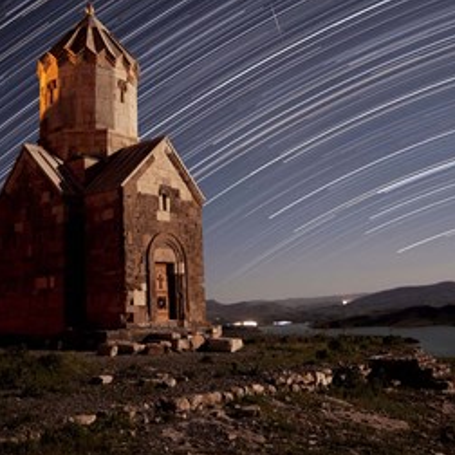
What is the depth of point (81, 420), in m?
8.219
